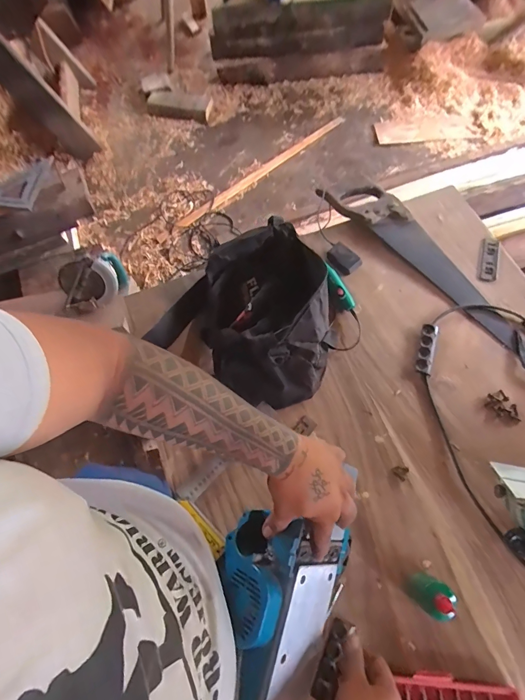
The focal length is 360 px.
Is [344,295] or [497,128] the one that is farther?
[497,128]

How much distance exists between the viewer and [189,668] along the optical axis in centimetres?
28.3

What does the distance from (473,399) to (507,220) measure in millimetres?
1281

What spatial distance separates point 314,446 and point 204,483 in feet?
0.93

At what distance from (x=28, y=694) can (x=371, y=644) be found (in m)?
0.57

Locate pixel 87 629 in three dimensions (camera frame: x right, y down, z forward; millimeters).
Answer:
(-96, 154, 197)

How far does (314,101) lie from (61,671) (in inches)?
104.36

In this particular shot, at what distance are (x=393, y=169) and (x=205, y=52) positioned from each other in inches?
54.85

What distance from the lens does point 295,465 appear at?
415 millimetres

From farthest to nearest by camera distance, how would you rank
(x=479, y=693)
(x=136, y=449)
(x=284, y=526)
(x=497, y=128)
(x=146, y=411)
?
(x=497, y=128)
(x=136, y=449)
(x=479, y=693)
(x=284, y=526)
(x=146, y=411)

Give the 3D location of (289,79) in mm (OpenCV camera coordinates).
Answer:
(173, -1704, 2255)

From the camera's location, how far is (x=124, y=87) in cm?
181.9

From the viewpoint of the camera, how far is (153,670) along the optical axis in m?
0.25

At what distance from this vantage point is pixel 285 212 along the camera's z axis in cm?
178.5

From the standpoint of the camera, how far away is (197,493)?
634 mm

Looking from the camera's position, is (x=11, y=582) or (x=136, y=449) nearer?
(x=11, y=582)

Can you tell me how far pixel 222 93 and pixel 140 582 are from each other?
242.5 centimetres

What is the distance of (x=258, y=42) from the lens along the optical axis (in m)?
2.10

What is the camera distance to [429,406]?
2.232ft

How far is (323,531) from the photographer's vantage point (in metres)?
0.45

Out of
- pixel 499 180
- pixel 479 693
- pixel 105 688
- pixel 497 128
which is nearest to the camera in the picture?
pixel 105 688

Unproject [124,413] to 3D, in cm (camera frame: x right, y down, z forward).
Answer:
(-14.0, 6.5, 36.2)

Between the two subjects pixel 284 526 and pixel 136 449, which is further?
pixel 136 449
